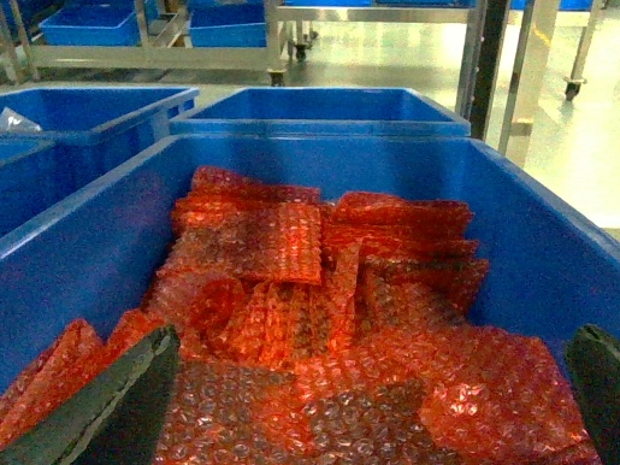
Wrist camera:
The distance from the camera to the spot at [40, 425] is 2.8 inches.
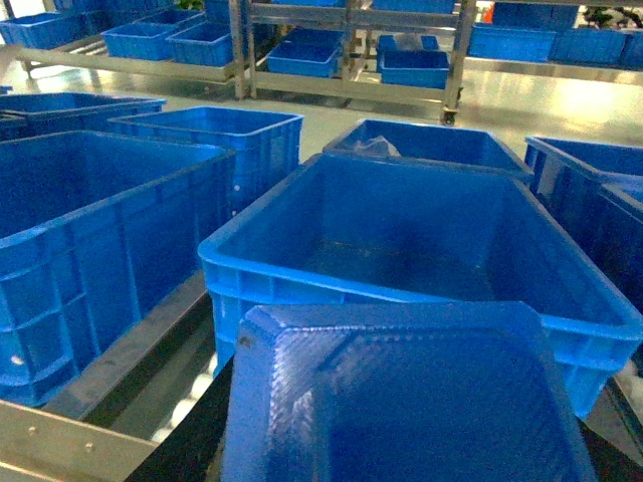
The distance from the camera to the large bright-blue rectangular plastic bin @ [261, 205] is 16.4 inches.
